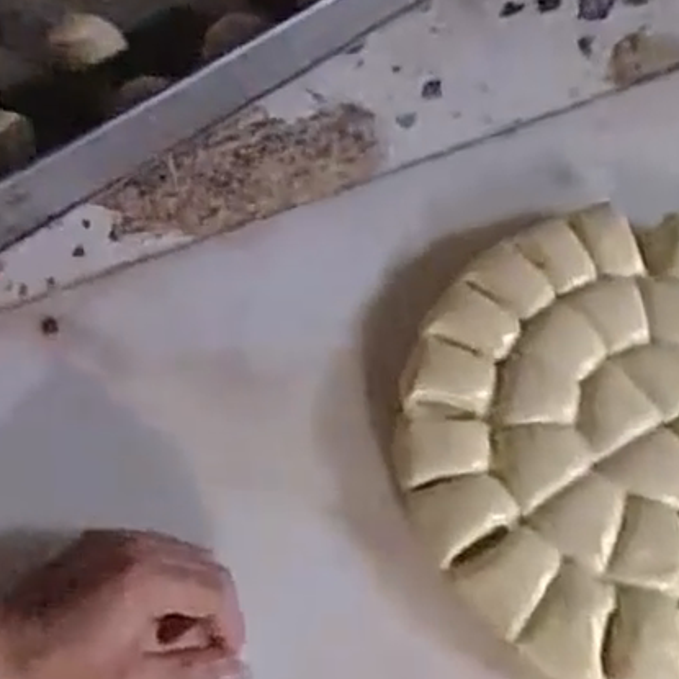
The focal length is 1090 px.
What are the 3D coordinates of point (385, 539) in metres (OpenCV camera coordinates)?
(0.023, 0.100, 0.573)

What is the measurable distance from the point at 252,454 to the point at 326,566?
2.89 inches

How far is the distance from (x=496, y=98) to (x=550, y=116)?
0.038 metres

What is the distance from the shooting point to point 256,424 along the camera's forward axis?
61.3 cm

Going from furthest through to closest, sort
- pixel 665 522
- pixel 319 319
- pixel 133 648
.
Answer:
pixel 319 319 > pixel 665 522 > pixel 133 648

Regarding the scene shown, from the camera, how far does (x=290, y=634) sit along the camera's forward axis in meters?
0.557

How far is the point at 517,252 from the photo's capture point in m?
0.632

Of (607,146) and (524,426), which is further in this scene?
(607,146)

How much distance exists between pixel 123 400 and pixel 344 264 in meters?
0.156

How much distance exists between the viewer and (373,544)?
574 millimetres

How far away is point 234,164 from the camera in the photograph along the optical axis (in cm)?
69.7

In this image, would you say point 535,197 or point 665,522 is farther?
point 535,197

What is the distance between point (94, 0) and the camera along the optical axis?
2.450 ft

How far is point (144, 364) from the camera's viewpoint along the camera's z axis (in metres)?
0.632

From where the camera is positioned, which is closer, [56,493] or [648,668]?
[648,668]

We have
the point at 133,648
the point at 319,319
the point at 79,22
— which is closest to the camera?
the point at 133,648

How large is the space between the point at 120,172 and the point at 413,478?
0.861ft

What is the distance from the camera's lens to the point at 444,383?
0.599m

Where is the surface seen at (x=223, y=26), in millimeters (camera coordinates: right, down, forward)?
(-77, -207, 700)

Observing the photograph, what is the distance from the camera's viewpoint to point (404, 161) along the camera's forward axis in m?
0.708

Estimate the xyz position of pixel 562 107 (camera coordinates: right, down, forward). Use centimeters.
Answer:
(14.9, -15.6, 72.9)

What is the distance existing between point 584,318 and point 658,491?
4.02 inches

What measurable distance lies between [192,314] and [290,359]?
6.6 centimetres
